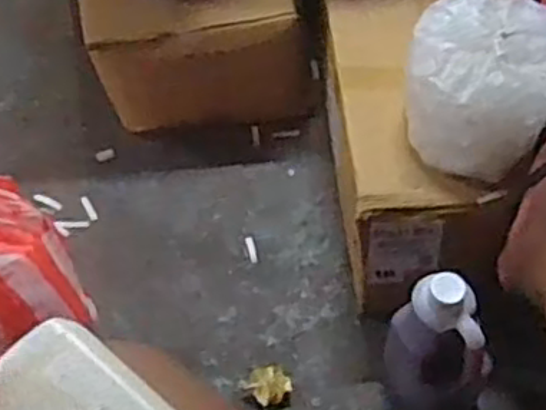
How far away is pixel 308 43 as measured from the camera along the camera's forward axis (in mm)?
1482

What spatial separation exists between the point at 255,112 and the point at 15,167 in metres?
0.414

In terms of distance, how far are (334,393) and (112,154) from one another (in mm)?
560

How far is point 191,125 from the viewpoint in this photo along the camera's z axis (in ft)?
4.747

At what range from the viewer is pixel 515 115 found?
1.016 meters

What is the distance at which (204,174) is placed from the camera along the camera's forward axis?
141.2cm

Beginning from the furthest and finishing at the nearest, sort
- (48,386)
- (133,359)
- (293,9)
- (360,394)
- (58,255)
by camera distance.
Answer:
(293,9)
(360,394)
(58,255)
(133,359)
(48,386)

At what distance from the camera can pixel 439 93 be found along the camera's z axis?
104.1 centimetres

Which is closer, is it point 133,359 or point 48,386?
point 48,386

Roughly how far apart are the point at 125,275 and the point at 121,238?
7.2 centimetres

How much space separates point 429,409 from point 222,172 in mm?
550

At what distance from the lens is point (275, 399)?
1.138 m

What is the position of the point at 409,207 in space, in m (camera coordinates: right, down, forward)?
(0.180, 0.003, 1.094)

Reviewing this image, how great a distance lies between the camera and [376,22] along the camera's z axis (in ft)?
4.224

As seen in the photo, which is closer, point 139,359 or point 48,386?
point 48,386

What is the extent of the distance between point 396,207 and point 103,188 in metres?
0.532

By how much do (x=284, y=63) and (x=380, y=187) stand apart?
40.5 cm

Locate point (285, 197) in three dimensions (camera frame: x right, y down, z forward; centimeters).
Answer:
(2.1, -1.3, 135.6)

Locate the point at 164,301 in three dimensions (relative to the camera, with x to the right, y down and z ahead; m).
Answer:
(-0.162, 0.145, 1.251)

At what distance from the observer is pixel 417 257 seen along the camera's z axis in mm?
1138

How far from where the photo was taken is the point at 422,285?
3.269 feet

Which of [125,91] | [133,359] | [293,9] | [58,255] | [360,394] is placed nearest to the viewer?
[133,359]
